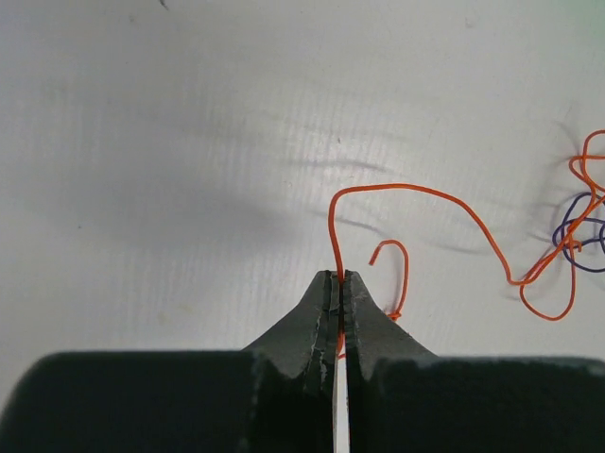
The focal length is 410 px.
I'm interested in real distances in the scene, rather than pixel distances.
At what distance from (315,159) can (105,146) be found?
0.291 ft

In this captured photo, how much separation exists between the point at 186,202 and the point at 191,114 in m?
0.038

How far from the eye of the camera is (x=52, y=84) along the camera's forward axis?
168 millimetres

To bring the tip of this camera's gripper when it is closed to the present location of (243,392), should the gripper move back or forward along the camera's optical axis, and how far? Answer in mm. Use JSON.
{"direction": "back", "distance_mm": 117}

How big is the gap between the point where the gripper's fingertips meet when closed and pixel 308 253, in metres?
0.056

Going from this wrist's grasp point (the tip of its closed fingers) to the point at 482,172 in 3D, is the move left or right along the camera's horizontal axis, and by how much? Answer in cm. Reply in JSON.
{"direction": "right", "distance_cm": 8.3}

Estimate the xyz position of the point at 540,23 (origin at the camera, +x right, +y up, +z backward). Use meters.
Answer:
(0.121, 0.105, -0.195)

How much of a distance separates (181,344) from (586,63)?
260 mm

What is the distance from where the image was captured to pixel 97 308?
193 mm

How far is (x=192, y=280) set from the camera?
0.197m

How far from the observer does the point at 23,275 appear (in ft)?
0.604

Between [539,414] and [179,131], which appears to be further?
[179,131]

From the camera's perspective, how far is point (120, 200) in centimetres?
18.3

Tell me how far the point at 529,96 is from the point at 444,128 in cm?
5.3

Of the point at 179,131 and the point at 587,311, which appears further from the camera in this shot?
the point at 587,311

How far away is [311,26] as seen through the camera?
0.178 meters

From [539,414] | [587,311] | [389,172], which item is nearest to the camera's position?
[539,414]

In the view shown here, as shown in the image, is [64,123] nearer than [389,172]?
Yes

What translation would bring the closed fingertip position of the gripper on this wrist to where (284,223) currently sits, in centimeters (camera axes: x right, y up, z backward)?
(-2.2, 2.1, -4.9)

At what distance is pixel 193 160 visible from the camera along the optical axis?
18.4cm

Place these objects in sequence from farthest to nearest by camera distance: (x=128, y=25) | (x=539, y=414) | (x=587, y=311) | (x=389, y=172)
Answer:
(x=587, y=311), (x=389, y=172), (x=128, y=25), (x=539, y=414)

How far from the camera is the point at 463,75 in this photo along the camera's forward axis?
0.195m

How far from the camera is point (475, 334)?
0.773ft

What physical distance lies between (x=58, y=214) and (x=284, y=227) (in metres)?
0.095

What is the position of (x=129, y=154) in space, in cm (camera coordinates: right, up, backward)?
(-7.3, 3.0, -17.9)

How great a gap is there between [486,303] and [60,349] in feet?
0.730

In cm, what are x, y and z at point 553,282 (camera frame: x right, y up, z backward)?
(15.6, -3.5, -23.7)
